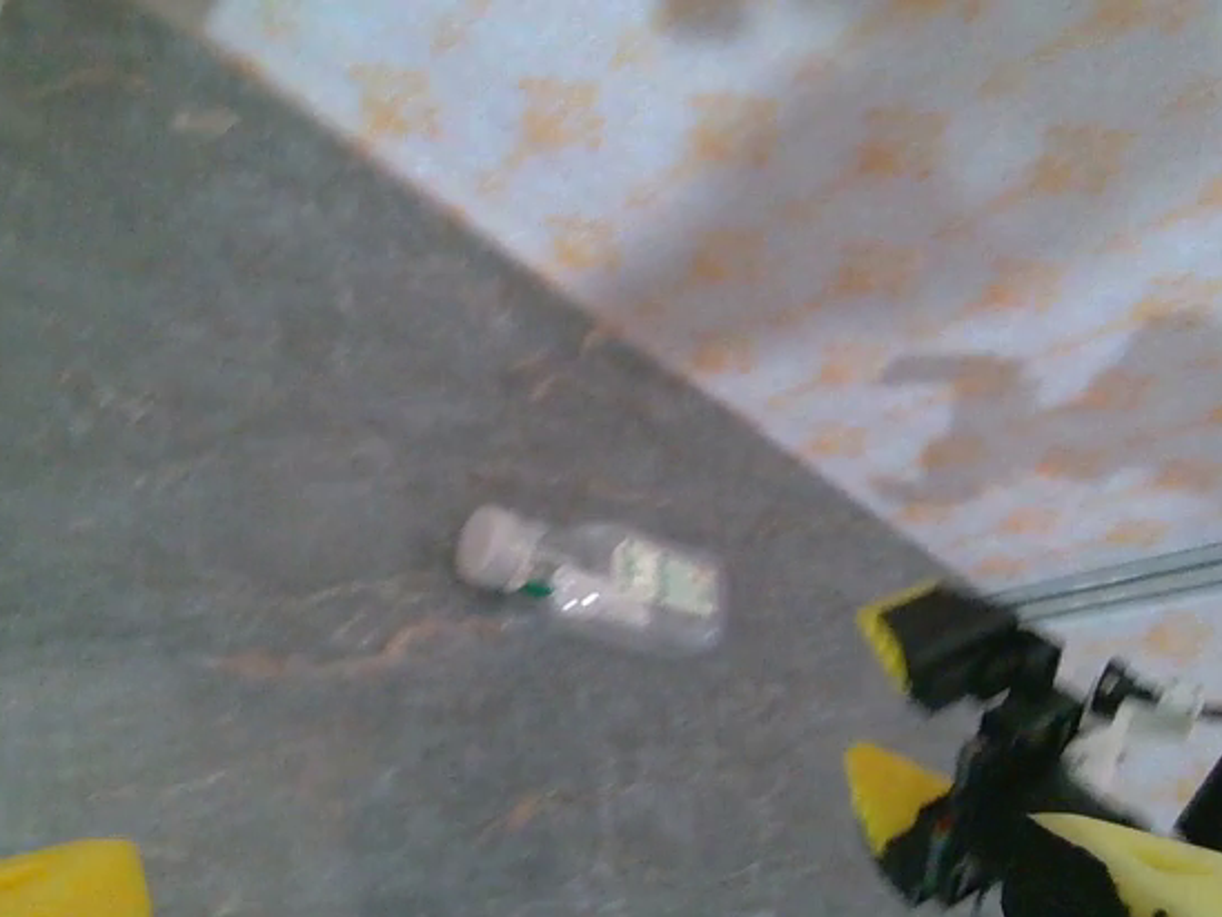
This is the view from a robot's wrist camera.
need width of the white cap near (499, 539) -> I'd say 4.3 cm.
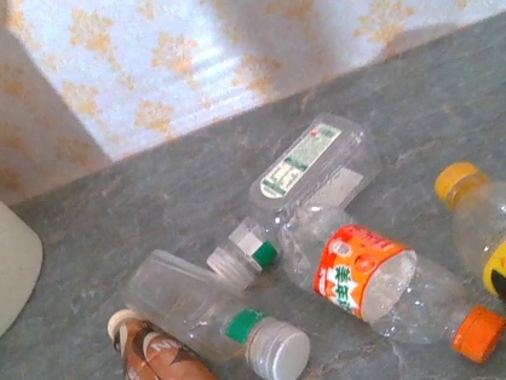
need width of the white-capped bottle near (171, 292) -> I'd say 5.2 cm.
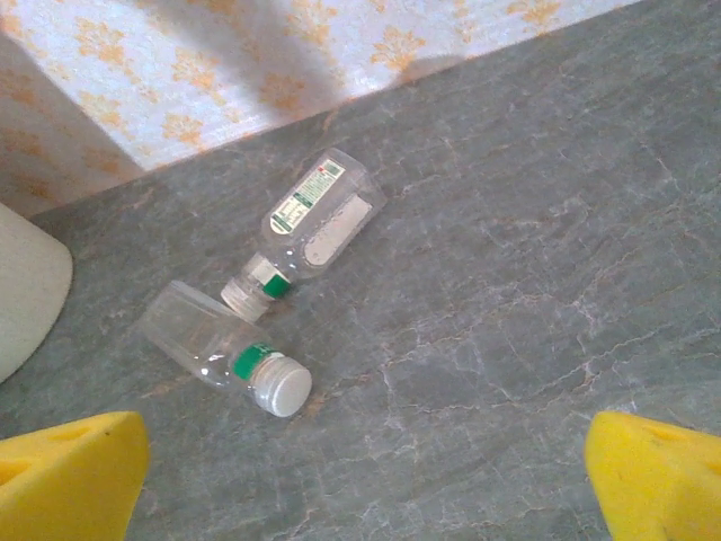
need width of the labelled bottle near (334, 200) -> I'd say 6.7 cm.
